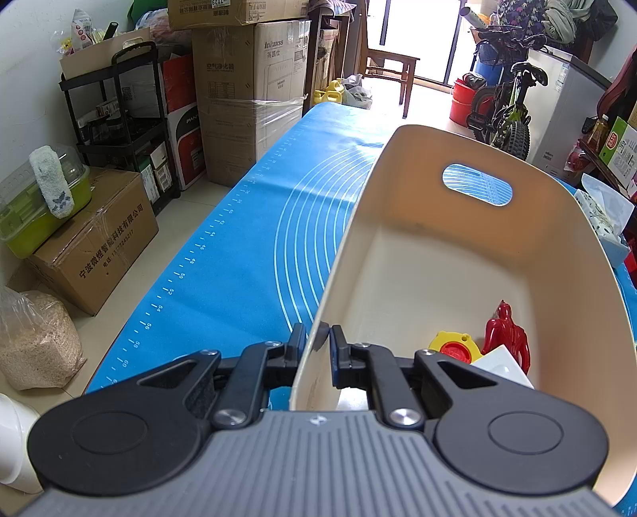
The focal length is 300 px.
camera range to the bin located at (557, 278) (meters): 0.224
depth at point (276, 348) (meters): 0.098
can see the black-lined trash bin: No
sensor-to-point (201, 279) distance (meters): 0.263
